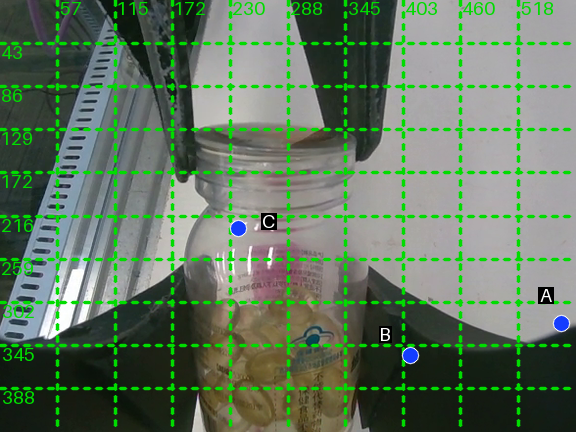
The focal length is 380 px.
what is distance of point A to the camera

Around 283 mm

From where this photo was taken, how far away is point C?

Around 87 mm

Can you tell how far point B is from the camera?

Around 73 mm

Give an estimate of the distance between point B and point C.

Around 45 mm

